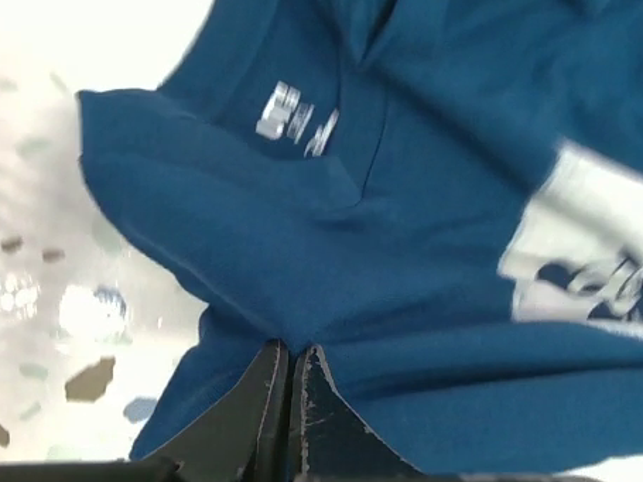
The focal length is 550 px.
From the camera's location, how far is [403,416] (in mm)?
214

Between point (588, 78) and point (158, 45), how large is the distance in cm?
19.7

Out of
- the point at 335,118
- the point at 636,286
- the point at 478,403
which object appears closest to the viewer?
the point at 478,403

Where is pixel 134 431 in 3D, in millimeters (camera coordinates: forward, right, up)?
(248, -85, -87)

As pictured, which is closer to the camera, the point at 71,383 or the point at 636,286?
the point at 71,383

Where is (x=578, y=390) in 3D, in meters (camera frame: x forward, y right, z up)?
(0.236, 0.113, -0.065)

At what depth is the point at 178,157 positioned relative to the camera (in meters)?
0.203

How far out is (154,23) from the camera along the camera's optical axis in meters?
0.231

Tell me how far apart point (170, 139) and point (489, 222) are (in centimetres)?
15.2

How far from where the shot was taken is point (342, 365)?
0.207 meters

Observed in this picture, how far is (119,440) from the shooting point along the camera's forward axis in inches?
9.71

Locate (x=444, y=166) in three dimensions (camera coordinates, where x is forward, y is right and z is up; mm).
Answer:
(259, 58, 35)

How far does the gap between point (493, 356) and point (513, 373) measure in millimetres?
14

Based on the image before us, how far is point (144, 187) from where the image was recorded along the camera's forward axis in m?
0.190

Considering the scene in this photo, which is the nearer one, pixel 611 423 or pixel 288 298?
pixel 288 298

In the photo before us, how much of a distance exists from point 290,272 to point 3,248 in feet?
0.414

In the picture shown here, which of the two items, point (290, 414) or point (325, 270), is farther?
point (325, 270)

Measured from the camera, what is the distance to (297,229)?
21.2 centimetres

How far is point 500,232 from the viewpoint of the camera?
267mm

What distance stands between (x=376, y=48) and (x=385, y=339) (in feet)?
0.395

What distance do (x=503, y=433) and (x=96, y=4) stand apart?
0.241 meters

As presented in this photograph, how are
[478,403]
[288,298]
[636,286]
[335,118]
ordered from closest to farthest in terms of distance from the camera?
1. [288,298]
2. [478,403]
3. [335,118]
4. [636,286]

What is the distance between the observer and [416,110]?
252 millimetres
